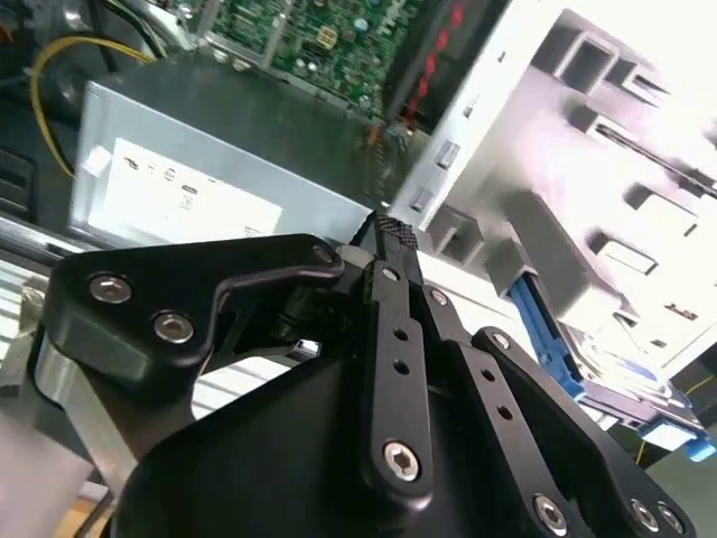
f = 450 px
how far the surface at (x=631, y=348) from the surface at (x=613, y=271)
=> Just about 0.086 m.
How far apart, point to point, are the surface at (x=166, y=83) and the surface at (x=660, y=409)?
=> Around 0.346 m, point to point.
how about the surface at (x=337, y=295), is it farther than 0.2 m from the camera
=> no
For this image, determine the depth of the surface at (x=660, y=409).
=> Maybe 0.279 m.
How much farther off is the surface at (x=613, y=271) than the surface at (x=631, y=348)?
=> by 0.061 m
Judging from the image, how far is the surface at (x=337, y=295) from the surface at (x=132, y=135)?
=> approx 0.144 m
